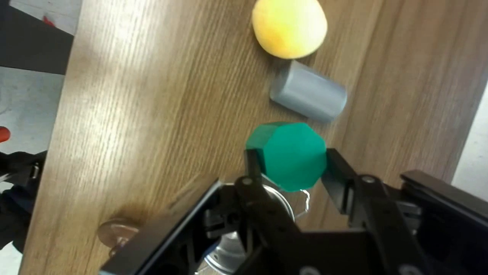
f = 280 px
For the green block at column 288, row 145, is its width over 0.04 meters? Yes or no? Yes
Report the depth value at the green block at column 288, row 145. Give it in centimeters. Close to 16.2 centimeters.
